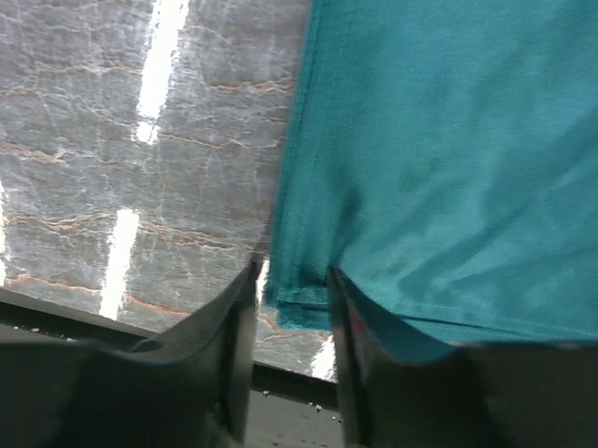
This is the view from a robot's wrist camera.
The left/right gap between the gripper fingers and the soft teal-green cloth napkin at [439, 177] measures 52 millimetres right.
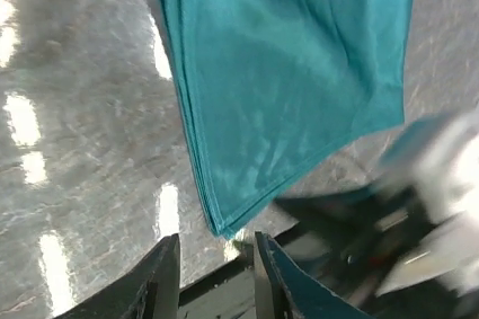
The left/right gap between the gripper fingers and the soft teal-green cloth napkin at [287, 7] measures 50 millimetres right.
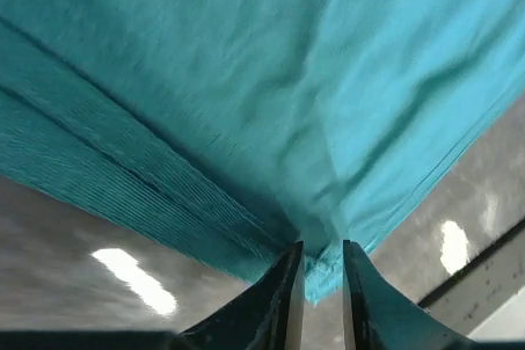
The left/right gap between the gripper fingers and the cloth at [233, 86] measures 19 millimetres left.
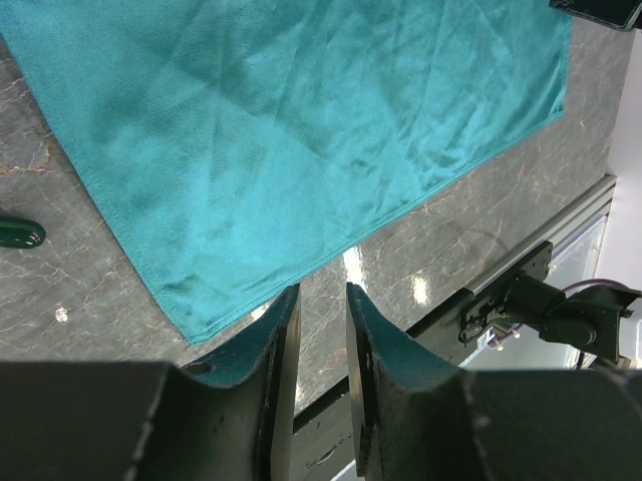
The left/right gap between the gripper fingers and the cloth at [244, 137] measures 50 millimetres left.
